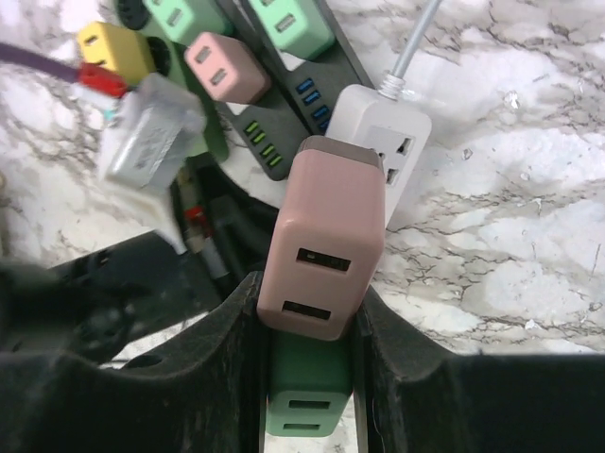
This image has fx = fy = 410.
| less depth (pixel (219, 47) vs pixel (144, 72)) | Pixel (219, 47). |
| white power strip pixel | (386, 142) |
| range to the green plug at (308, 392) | 11 centimetres. |
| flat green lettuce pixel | Not in view. |
